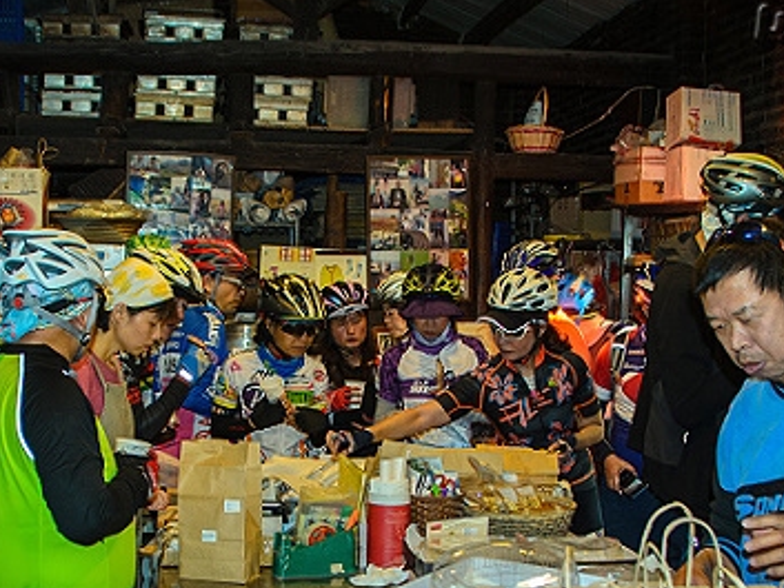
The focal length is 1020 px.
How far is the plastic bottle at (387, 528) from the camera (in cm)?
336.5
